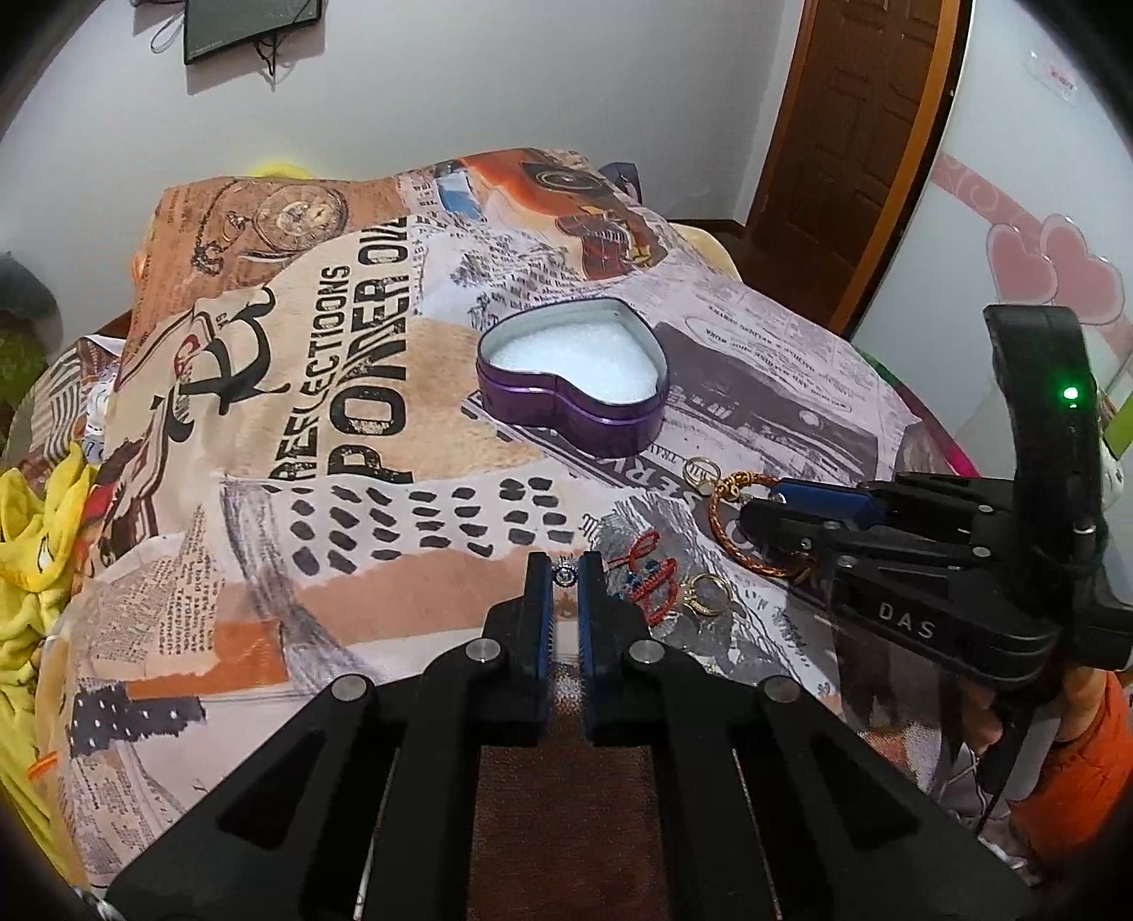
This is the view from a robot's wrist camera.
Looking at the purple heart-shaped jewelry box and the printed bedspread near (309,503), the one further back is the purple heart-shaped jewelry box.
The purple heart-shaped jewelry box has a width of 9.3 centimetres.
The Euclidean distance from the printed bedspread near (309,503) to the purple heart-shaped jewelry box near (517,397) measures 10.8 centimetres.
